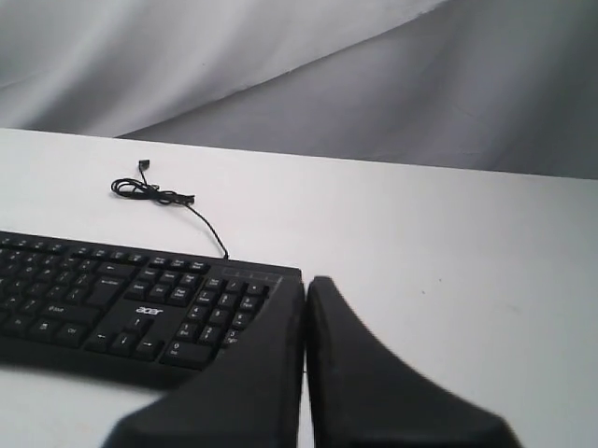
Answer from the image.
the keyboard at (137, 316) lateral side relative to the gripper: left
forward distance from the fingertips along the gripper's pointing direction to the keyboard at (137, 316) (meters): 0.221
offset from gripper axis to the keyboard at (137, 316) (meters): left: 0.129, then down: 0.143
